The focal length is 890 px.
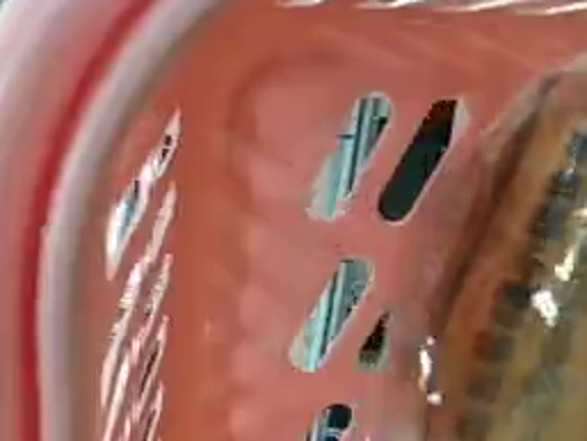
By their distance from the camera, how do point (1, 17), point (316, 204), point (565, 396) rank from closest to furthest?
point (1, 17) < point (565, 396) < point (316, 204)

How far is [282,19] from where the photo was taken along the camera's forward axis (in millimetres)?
219

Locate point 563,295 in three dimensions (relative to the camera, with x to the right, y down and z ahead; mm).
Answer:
(60, 18, 214)

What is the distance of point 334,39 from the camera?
0.735ft

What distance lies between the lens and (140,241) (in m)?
0.204

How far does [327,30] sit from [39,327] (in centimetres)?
15.9

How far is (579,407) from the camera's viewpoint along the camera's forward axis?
212 mm

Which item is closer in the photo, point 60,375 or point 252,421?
point 60,375

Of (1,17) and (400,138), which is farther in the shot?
(400,138)

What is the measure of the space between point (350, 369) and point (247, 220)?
0.050 metres

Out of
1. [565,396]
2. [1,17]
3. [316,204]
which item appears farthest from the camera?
[316,204]

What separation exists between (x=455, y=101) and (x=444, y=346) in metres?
0.062

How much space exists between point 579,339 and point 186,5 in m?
0.161

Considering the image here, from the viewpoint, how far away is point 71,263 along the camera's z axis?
0.077 meters

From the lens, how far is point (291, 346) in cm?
24.1

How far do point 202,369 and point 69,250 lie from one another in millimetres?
165

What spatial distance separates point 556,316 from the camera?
0.214 metres

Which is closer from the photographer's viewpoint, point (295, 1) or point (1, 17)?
point (1, 17)

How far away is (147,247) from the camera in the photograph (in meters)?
0.209

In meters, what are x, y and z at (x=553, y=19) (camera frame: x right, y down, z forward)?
(0.060, -0.047, 0.228)

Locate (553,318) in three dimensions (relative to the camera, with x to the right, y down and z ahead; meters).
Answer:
(0.059, 0.023, 0.214)

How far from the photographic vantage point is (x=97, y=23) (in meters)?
0.072
